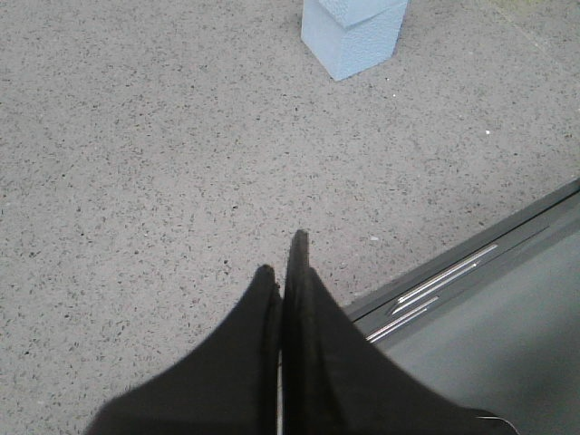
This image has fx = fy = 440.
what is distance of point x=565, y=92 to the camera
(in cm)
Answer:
38.5 cm.
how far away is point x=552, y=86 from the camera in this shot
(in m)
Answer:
0.388 m.
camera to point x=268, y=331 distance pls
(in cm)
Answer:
8.5 cm.
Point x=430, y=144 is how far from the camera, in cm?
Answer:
35.4 cm.
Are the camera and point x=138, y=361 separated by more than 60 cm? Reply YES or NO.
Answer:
NO.
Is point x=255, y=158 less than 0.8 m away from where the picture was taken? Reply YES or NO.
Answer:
YES.
